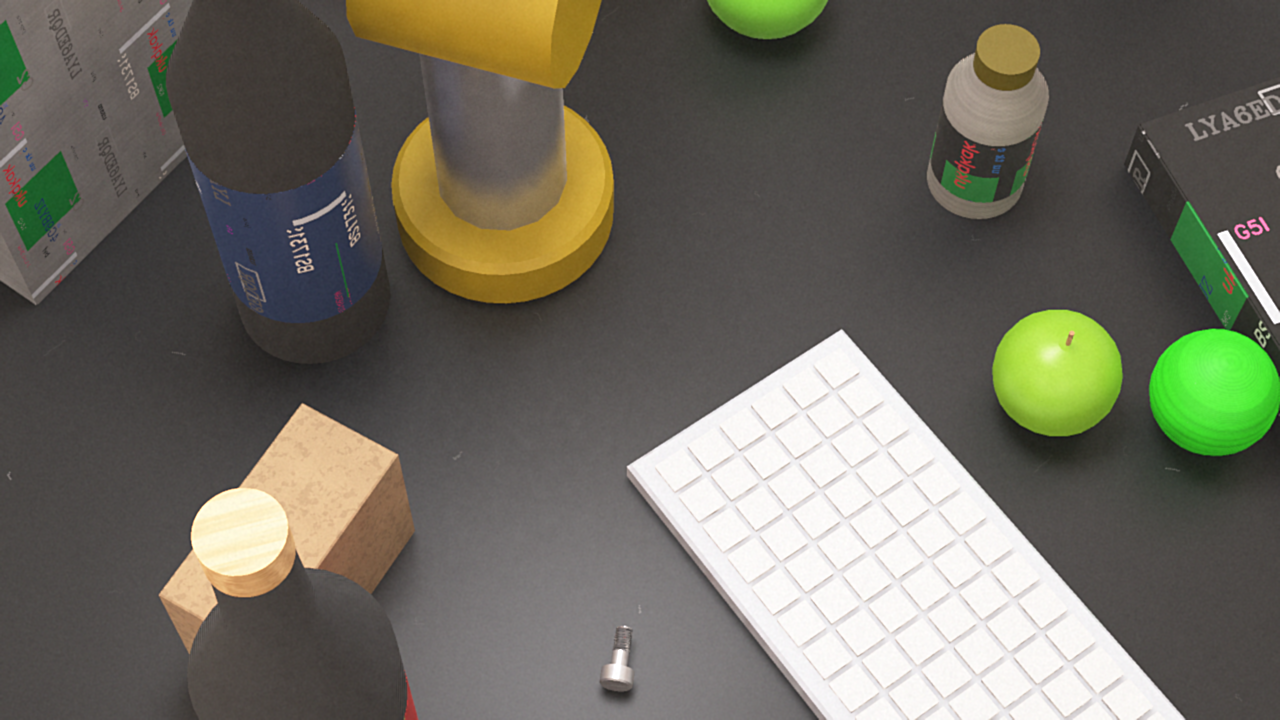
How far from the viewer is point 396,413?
3.281ft

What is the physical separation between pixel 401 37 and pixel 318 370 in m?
0.204

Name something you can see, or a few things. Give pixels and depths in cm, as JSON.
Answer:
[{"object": "ball", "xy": [1214, 392], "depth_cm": 94.4}]

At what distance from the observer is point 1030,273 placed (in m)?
1.041

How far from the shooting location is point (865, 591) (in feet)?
3.073

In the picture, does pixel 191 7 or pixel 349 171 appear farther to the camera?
pixel 349 171

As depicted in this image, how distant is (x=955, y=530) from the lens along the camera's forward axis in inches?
37.54

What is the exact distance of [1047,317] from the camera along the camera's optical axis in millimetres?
968

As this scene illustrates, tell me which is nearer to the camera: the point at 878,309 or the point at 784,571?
the point at 784,571

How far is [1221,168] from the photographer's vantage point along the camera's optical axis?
1.030 meters

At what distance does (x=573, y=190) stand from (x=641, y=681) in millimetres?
250

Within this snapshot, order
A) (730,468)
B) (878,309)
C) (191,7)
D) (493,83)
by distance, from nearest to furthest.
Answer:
(191,7) < (493,83) < (730,468) < (878,309)

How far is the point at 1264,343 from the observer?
0.992 meters

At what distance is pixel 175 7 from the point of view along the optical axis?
993 millimetres

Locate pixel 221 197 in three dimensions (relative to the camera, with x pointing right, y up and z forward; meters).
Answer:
(-0.183, 0.071, 0.895)

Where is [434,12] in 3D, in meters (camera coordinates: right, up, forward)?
(-0.086, 0.146, 0.858)

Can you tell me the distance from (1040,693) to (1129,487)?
0.404 ft

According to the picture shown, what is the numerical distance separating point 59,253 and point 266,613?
16.54 inches
